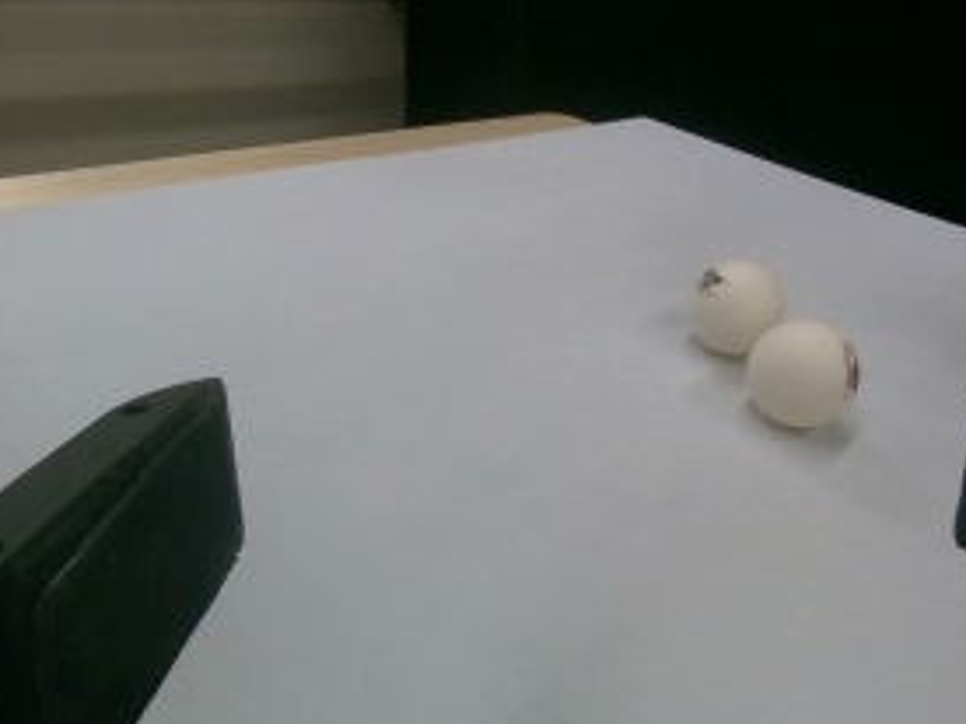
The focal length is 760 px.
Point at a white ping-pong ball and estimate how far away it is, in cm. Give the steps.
Location: (803, 358)
Endpoints: (753, 350), (850, 398)
Apparent size = √((850 - 753)² + (398 - 350)²) = 108 px
Actual size ≈ 3.7 cm
Depth = focal length · actual size / apparent size = 760 · 3.7 / 108 = 26.0 cm
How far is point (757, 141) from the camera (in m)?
1.018
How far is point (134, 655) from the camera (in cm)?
6.5
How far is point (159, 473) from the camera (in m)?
0.070
